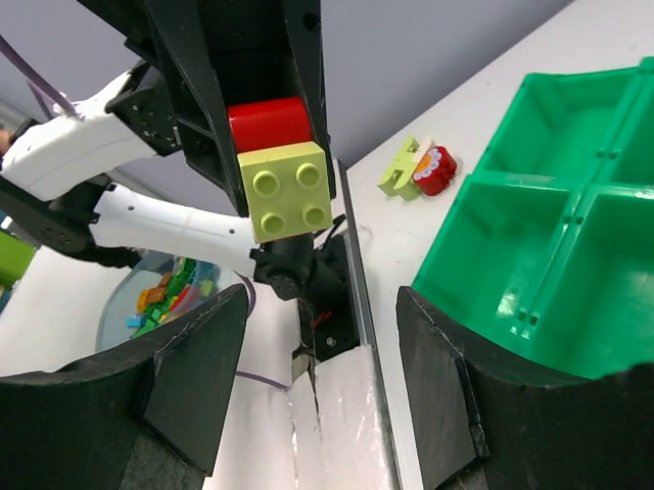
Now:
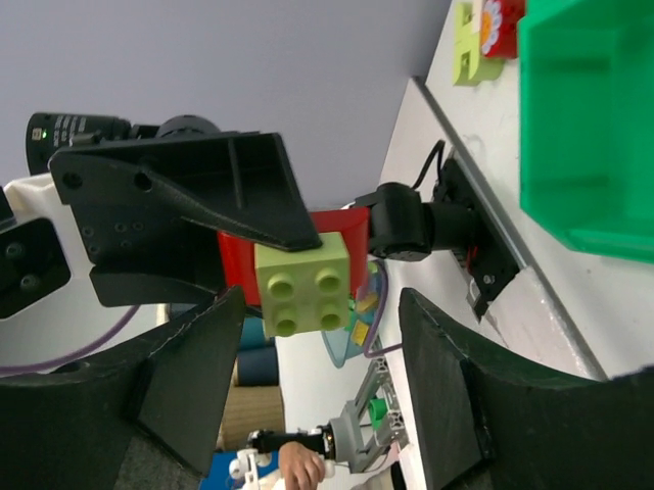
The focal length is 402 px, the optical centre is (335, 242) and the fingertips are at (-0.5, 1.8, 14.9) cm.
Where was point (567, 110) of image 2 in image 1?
[462, 246]
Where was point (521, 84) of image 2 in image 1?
[449, 212]
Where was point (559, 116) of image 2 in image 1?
[457, 247]
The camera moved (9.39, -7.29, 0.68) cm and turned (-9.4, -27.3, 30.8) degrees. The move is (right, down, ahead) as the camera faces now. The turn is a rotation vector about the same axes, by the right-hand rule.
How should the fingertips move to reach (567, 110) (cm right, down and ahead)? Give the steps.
Same point in image 1: (462, 246)
Lens distortion: small
Corrected for the turn = (462, 246) rotated by (9.4, 27.3, -30.8) degrees = (686, 18)
Parallax in x = 686 - 567 = 119 px
Pixels from centre = 686 - 335 = 351 px
Depth = (focal length * move right - pixels from centre * move ahead) / parallax = (402 * 9.39 - 351 * 0.68) / 119 = (3774.78 - 238.68) / 119 = 3536.1 / 119 = 29.7 cm
Right of the camera ≈ 17.4 cm
Down from the camera ≈ -9.9 cm
From the fingertips = (right, down, depth) - fingertips = (17.4, -9.9, 29.7) - (-0.5, 1.8, 14.9) = (17.9, -11.7, 14.8) cm
Between the fingers? no
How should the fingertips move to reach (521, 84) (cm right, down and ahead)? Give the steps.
Same point in image 1: (449, 212)
Lens distortion: small
Corrected for the turn = (449, 212) rotated by (9.4, 27.3, -30.8) degrees = (642, -9)
Parallax in x = 642 - 521 = 121 px
Pixels from centre = 642 - 335 = 307 px
Depth = (focal length * move right - pixels from centre * move ahead) / parallax = (402 * 9.39 - 307 * 0.68) / 121 = (3774.78 - 208.76) / 121 = 3566.02 / 121 = 29.5 cm
Right of the camera ≈ 13.8 cm
Down from the camera ≈ -11.7 cm
From the fingertips = (right, down, depth) - fingertips = (13.8, -11.7, 29.5) - (-0.5, 1.8, 14.9) = (14.3, -13.5, 14.6) cm
Between the fingers? no
